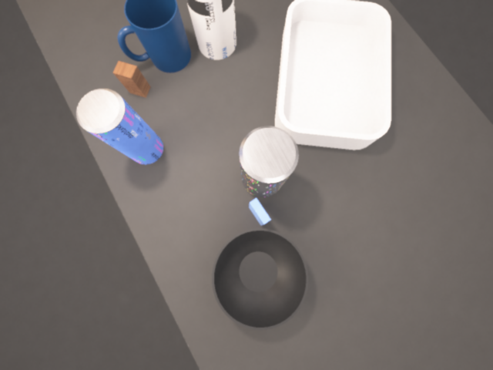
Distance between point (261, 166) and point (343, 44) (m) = 0.314
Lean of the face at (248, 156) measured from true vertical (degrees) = 90
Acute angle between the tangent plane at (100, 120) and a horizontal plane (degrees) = 0
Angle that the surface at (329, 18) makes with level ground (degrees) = 90
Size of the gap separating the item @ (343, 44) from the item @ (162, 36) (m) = 0.156
